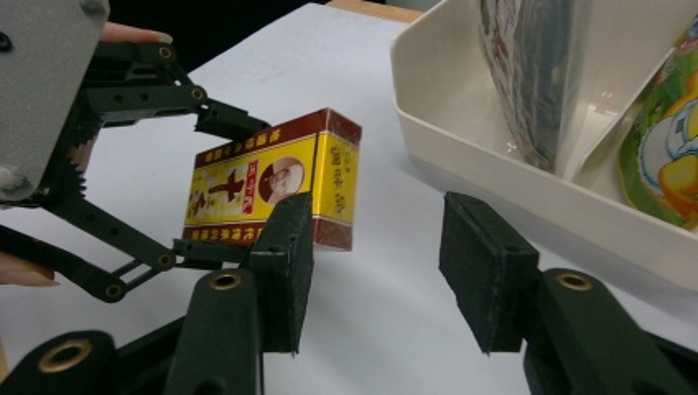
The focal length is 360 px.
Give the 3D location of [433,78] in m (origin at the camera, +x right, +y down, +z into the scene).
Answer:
(0.070, -0.097, 0.292)

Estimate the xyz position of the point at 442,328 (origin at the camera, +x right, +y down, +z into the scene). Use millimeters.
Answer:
(53, 75, 203)

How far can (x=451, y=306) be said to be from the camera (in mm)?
209

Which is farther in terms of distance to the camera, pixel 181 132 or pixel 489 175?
pixel 181 132

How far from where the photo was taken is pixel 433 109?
30.9cm

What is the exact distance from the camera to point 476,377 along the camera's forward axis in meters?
0.183

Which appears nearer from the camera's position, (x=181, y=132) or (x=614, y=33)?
(x=614, y=33)

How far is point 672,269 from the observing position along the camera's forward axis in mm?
180

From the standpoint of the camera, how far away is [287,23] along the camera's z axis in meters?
0.518

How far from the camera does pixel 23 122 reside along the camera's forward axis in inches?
4.75

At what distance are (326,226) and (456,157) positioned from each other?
13.3 centimetres

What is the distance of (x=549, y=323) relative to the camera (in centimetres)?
6.4

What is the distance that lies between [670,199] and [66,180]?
270 mm

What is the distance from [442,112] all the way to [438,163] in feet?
0.231

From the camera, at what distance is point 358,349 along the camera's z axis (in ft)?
0.670

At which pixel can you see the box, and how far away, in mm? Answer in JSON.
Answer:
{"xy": [272, 186], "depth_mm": 164}

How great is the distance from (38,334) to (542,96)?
1.161 feet

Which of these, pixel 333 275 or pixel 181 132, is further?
pixel 181 132
